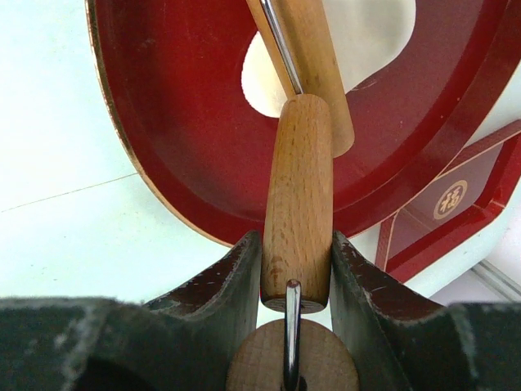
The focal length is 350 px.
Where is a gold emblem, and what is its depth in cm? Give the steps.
Position in the image: (448, 202)
Opposite edges: (436, 218), (464, 181)
Size in pixels = sqrt((464 - 436)^2 + (218 - 181)^2) = 46 px
Actual size ≈ 5.4 cm
Depth = focal length * actual size / size in pixels = 350 * 5.4 / 46 = 41.1 cm
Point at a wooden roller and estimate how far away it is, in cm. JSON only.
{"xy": [297, 239], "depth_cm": 11.9}
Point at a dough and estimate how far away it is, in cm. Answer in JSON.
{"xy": [369, 22], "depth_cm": 18.4}
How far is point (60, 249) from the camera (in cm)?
18.2
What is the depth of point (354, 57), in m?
0.193
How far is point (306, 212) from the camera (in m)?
0.126
